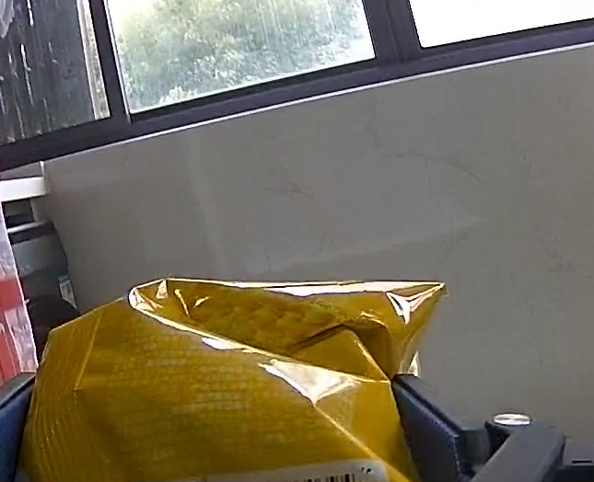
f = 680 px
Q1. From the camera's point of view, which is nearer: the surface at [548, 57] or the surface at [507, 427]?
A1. surface at [507, 427]

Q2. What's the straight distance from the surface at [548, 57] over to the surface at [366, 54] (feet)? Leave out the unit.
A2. 1.5

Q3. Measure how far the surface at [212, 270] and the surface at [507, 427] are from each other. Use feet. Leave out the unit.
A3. 5.1

